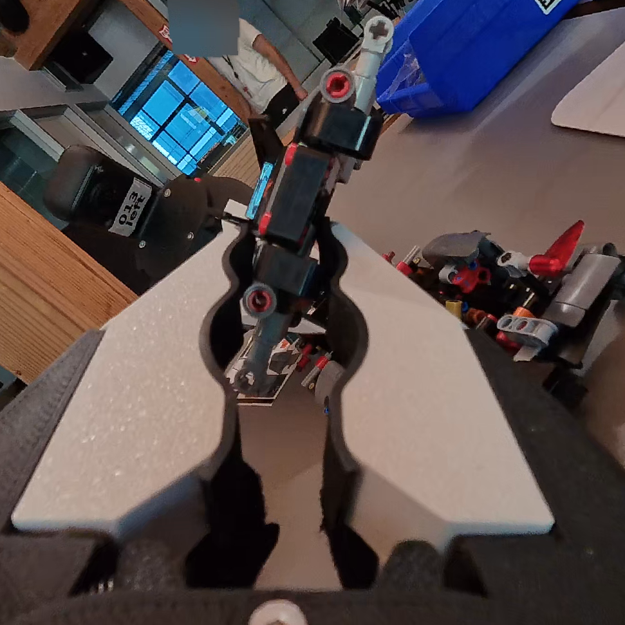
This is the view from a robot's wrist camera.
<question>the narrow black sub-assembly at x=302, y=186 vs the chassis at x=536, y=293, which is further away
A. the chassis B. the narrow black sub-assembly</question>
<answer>A</answer>
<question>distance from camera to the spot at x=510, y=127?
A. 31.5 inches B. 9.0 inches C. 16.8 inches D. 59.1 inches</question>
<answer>C</answer>
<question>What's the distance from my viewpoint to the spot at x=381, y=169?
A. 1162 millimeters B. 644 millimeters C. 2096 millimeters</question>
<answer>B</answer>
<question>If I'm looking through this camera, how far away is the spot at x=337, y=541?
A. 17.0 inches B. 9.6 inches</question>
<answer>B</answer>
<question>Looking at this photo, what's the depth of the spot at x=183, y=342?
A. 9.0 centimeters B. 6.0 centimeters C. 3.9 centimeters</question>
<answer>A</answer>
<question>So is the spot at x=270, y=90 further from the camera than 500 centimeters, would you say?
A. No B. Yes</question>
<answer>A</answer>
